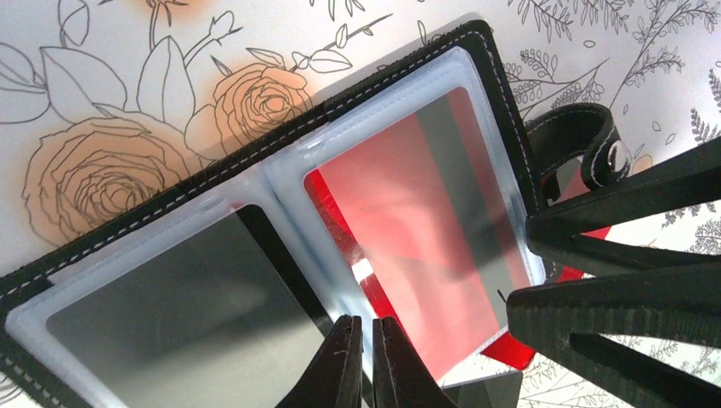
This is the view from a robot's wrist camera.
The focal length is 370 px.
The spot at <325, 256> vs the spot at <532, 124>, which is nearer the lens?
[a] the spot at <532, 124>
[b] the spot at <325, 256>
b
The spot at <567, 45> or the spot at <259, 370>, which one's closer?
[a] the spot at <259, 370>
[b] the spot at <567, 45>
a
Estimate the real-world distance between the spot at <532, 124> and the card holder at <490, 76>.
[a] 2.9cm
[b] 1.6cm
a
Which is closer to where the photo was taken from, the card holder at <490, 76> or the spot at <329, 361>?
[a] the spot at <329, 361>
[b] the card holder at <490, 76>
a
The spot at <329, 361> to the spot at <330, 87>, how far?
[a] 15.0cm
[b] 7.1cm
b
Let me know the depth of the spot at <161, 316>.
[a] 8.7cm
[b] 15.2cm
a
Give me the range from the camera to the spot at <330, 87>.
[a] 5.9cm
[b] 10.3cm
b
